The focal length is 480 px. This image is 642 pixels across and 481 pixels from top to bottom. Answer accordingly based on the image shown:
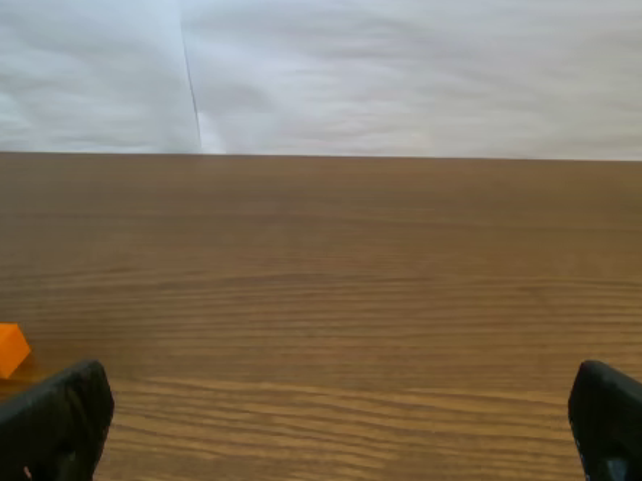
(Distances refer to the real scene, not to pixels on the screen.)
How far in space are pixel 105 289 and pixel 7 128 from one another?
16.09 inches

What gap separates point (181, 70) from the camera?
0.60 meters

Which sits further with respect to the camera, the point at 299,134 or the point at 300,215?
the point at 299,134

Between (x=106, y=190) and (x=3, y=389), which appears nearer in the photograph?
(x=3, y=389)

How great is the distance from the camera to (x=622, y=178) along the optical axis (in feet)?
1.83

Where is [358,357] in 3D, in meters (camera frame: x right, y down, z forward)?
(0.027, 0.083, 0.336)

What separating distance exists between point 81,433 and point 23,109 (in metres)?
0.70

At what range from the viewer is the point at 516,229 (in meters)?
0.47

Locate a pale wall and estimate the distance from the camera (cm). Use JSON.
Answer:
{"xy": [487, 61], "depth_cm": 55.1}

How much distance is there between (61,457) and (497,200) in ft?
1.66

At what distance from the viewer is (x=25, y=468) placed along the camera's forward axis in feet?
0.26

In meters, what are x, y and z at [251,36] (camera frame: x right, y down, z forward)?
(-0.082, -0.243, 0.567)

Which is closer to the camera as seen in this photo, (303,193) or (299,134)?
(303,193)

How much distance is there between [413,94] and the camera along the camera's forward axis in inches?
22.96

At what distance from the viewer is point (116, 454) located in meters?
0.28

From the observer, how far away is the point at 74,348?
35.5cm

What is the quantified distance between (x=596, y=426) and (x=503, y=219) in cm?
43.3

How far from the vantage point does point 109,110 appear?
64.1cm
